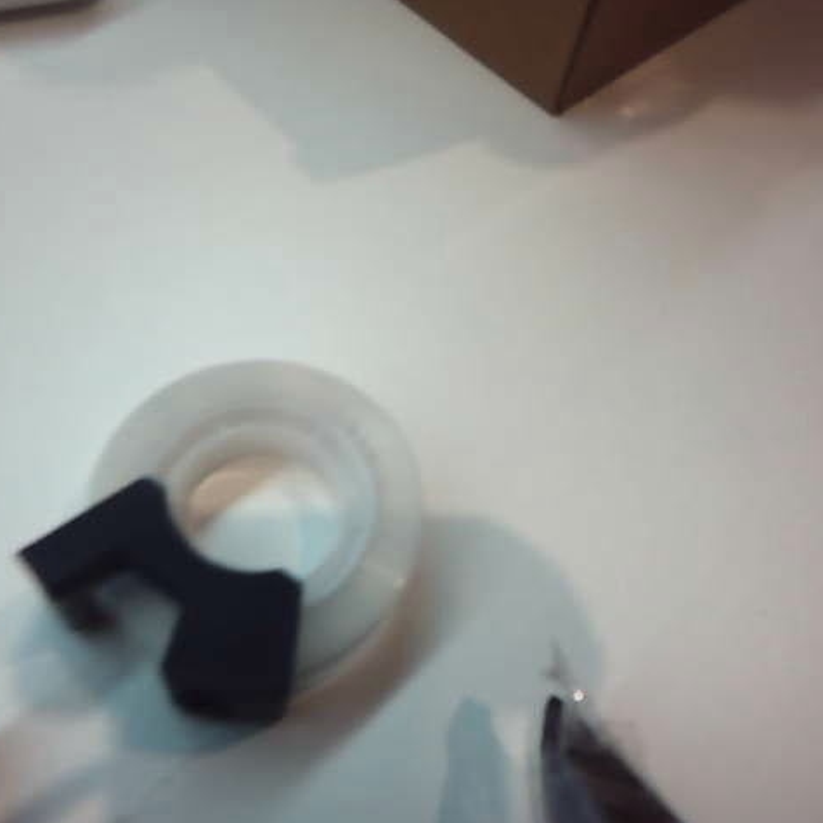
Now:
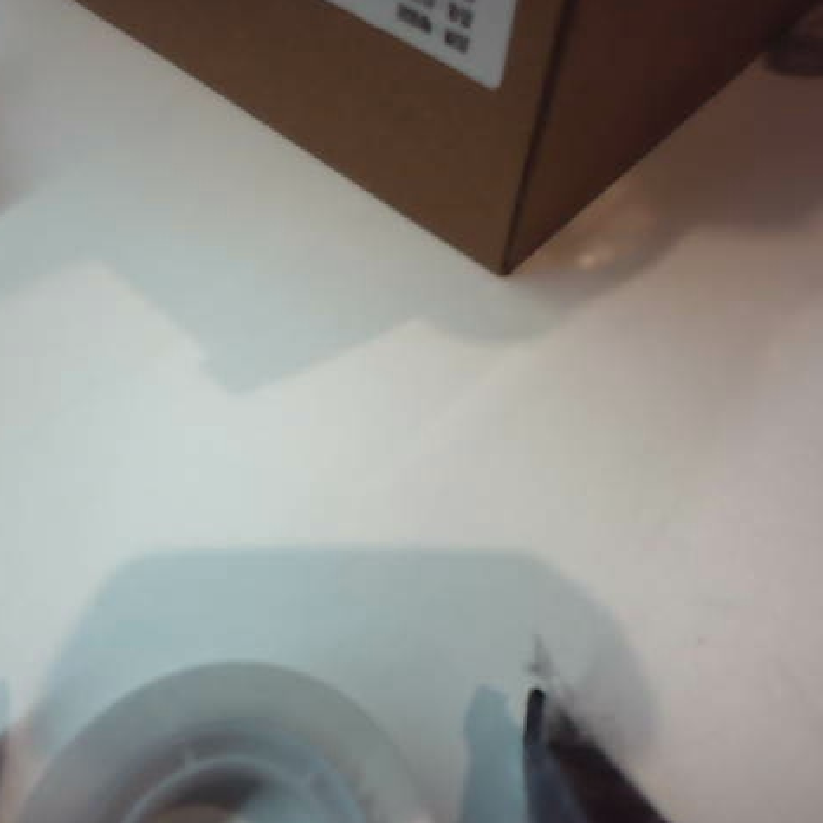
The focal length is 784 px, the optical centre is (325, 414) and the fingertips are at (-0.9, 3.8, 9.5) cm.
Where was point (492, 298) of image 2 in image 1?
[542, 133]
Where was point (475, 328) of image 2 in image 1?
[524, 157]
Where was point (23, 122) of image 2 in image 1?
out of view
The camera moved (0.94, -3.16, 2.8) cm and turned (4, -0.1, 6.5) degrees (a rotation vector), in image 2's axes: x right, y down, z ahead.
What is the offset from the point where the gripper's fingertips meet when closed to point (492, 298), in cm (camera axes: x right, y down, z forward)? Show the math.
Same point in image 1: (542, 133)
Lens distortion: small
Without the rotation = (542, 133) rotated by (-4, 0.1, -6.5) degrees = (509, 171)
Disparity in y = 171 - 298 = -127 px
Pixels from centre = 171 - 414 = -243 px
Depth = (focal length * move down - pixels from centre * move ahead) / disparity = (784 * (-3.16) - (-243) * 2.8) / (-127) = (-2477.44 - (-680.4)) / (-127) = -1797.04 / (-127) = 14.1 cm
Right of the camera = (x - centre x) * depth / focal length = (492 - 325) * 14.1 / 784 = 3.0 cm
Down from the camera = (y - centre y) * depth / focal length = (298 - 414) * 14.1 / 784 = -2.1 cm
From the fingertips = (right, down, depth) - fingertips = (3.0, -2.1, 14.1) - (-0.9, 3.8, 9.5) = (3.9, -5.9, 4.6) cm
Between the fingers? no
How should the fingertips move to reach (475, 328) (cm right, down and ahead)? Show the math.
Same point in image 1: (524, 157)
Lens distortion: small
Without the rotation = (524, 157) rotated by (-4, 0.1, -6.5) degrees = (495, 196)
Disparity in y = 196 - 328 = -132 px
Pixels from centre = 196 - 414 = -218 px
Depth = (focal length * move down - pixels from centre * move ahead) / disparity = (784 * (-3.16) - (-218) * 2.8) / (-132) = (-2477.44 - (-610.4)) / (-132) = -1867.04 / (-132) = 14.1 cm
Right of the camera = (x - centre x) * depth / focal length = (475 - 325) * 14.1 / 784 = 2.7 cm
Down from the camera = (y - centre y) * depth / focal length = (328 - 414) * 14.1 / 784 = -1.5 cm
From the fingertips = (right, down, depth) - fingertips = (2.7, -1.5, 14.1) - (-0.9, 3.8, 9.5) = (3.6, -5.3, 4.6) cm
Between the fingers? no
